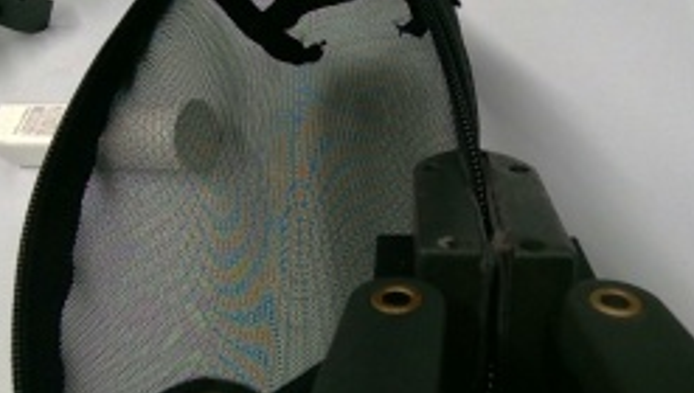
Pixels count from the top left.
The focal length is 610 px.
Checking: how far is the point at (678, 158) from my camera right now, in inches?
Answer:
It's 7.2in away.
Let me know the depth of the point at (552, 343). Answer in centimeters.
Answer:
Roughly 7.1cm from the viewpoint.
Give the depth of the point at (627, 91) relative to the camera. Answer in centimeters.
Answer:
It's roughly 19.8cm from the lens.
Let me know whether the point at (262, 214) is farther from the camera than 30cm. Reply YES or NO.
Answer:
NO.
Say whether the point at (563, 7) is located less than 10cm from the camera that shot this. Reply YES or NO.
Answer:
NO.
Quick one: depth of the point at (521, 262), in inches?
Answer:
About 2.9in from the camera.
